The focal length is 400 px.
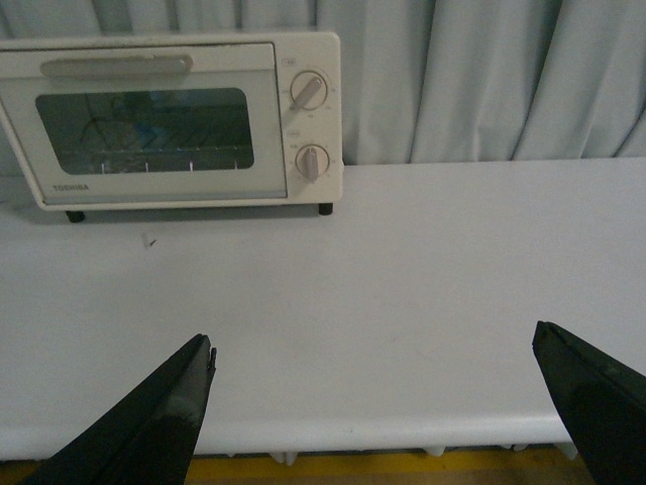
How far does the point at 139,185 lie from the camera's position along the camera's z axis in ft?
1.58

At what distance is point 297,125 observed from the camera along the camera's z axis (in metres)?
0.45

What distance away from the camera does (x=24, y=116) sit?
449mm

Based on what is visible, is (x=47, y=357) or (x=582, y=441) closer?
(x=582, y=441)

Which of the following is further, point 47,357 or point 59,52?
point 59,52

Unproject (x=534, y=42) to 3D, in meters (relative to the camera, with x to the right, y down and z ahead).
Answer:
(0.293, -0.284, 0.553)

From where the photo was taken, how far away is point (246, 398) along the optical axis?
0.30m

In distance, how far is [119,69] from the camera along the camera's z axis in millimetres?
440

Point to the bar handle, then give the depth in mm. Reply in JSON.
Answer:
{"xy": [116, 68], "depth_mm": 440}

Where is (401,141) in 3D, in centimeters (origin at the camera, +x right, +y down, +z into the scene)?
(12.1, -16.3, 62.4)

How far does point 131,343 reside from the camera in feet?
1.18

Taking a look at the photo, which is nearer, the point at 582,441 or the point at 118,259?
the point at 582,441

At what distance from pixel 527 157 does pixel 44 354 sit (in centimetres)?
68.7

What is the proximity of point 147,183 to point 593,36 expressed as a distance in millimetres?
612

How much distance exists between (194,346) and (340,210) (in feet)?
1.59

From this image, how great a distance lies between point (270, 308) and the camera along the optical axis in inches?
15.22

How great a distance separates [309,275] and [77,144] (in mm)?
310

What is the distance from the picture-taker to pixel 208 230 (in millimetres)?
516
